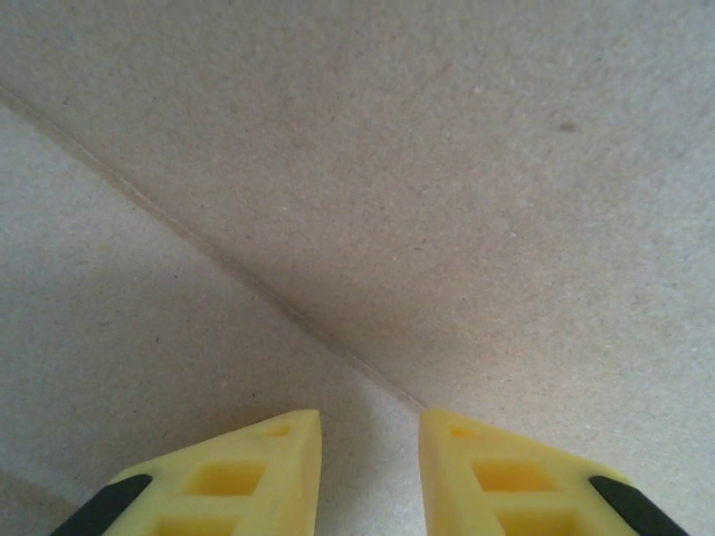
Question: Find the depth of point x=107, y=254.
Answer: about 3.6 inches

Question: Distance of point x=191, y=113 from the lens?
Answer: about 3.6 inches

Question: How far does the camera sit from point x=373, y=438?
Answer: about 4.1 inches

Question: Estimate how far from the lens point x=126, y=434 is.
Answer: about 3.3 inches

Question: What's the depth of point x=297, y=408 in this frame?
Answer: about 3.9 inches

